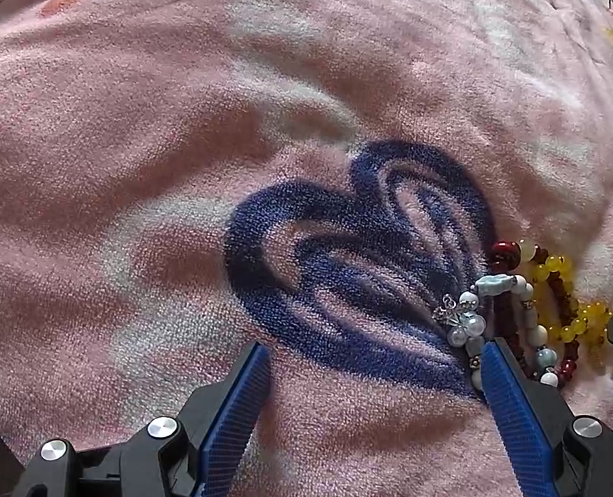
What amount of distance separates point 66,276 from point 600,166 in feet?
0.923

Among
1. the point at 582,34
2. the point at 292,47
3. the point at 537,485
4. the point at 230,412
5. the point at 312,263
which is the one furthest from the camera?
the point at 582,34

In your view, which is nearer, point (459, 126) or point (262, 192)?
point (262, 192)

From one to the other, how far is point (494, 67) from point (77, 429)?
27.5 centimetres

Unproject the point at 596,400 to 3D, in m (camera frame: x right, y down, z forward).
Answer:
(0.137, 0.075, 0.146)

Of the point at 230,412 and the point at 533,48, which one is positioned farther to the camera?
the point at 533,48

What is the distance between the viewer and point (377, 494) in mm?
109

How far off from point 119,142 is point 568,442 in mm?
162

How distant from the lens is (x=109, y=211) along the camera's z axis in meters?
0.124

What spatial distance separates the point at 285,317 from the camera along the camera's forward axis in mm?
128

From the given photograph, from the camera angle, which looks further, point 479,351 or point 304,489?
point 479,351

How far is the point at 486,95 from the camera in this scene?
0.638 ft

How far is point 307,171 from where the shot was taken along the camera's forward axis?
0.150 m

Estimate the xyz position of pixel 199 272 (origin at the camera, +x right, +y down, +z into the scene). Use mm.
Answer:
(-35, 7, 126)

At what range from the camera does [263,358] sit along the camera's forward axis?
0.113 m

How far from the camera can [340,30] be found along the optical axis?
0.603ft

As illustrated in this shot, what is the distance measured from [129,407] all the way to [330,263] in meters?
0.082

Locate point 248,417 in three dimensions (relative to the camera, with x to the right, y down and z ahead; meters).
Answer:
(-0.016, 0.044, 0.098)

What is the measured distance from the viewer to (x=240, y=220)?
0.136 metres

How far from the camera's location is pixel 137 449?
2.81 inches

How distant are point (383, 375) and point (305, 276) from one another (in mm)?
43

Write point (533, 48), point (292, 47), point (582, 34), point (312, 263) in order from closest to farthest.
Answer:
point (312, 263)
point (292, 47)
point (533, 48)
point (582, 34)

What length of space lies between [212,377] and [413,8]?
0.243 metres
